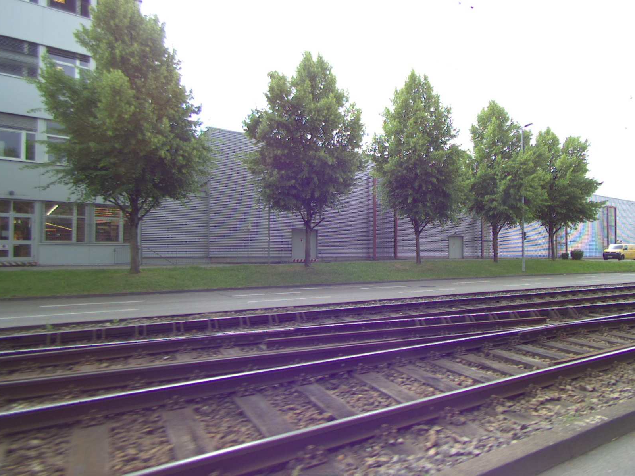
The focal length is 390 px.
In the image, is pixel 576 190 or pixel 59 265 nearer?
pixel 59 265

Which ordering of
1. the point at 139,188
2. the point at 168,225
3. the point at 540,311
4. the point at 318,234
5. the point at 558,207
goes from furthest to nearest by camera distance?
1. the point at 558,207
2. the point at 318,234
3. the point at 168,225
4. the point at 139,188
5. the point at 540,311

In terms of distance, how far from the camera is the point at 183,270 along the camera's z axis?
19942 mm

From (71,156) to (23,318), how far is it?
11.3m

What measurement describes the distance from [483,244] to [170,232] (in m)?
32.5

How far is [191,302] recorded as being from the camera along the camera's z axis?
462 inches

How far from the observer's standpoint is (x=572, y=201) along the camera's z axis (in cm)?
3472

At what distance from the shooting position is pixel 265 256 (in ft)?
97.0

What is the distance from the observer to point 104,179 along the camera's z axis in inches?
681

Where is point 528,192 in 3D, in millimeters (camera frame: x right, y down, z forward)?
(16625, -3481, 30077)

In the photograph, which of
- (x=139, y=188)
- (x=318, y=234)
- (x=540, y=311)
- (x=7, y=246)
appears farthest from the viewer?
(x=318, y=234)

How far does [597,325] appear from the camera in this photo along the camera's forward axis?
699 cm

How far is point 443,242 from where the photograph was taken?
3955 centimetres

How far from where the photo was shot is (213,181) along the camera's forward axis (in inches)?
1093

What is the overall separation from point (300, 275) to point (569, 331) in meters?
15.5

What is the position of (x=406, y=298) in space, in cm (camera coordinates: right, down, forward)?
(247, 162, 1069)

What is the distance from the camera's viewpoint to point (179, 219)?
2674 centimetres

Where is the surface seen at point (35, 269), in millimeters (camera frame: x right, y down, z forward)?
(-12574, 1368, 17993)

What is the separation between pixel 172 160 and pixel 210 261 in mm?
9210

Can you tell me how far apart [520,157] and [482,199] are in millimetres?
3937

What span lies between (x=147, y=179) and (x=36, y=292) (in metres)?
6.10

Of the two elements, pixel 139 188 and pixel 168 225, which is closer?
pixel 139 188
